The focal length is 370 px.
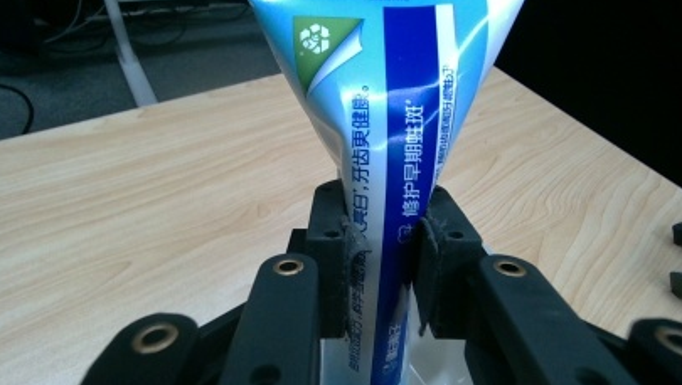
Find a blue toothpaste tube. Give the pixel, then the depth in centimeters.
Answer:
[389, 115], 7.5 centimeters

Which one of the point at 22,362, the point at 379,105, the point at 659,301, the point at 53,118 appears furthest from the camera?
the point at 53,118

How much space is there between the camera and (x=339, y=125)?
0.254ft

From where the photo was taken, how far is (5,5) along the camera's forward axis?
108.3 centimetres

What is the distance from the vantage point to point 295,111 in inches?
15.85

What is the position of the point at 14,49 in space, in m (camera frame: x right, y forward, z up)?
(-1.082, 1.204, 0.475)

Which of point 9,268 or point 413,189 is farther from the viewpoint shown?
point 9,268

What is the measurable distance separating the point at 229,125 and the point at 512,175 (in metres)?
0.300

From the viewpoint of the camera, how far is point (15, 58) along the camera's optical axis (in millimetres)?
1387

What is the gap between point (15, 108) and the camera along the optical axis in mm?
1223

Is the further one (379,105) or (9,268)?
(9,268)

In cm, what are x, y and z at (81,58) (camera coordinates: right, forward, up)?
(-103.5, 144.6, 53.8)

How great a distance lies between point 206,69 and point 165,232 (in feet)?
4.577

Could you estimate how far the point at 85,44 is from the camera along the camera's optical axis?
1507 millimetres

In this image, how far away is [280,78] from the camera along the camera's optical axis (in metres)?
0.439

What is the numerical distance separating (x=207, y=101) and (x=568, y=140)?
1.393 ft

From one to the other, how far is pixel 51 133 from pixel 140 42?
1484 mm

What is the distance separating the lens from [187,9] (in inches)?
70.02
